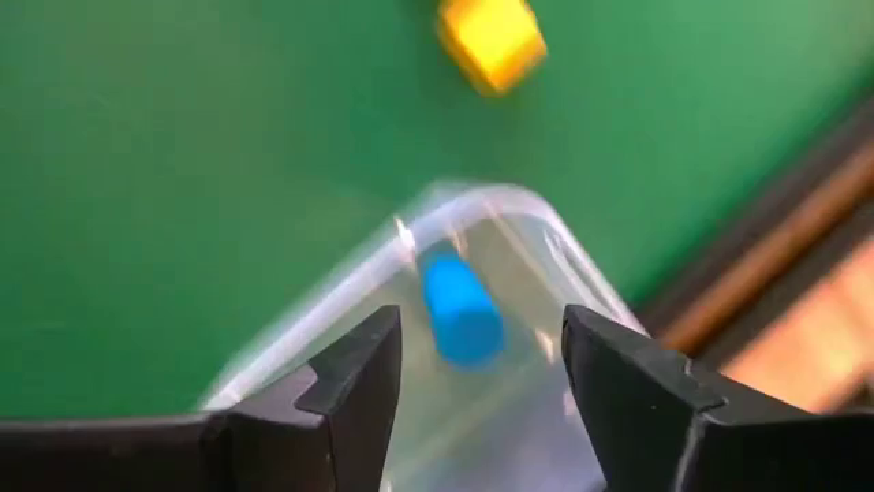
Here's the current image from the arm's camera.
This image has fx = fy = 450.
| distance, fingertips to the blue cylinder block at pixel (459, 313) | 7.7 centimetres |
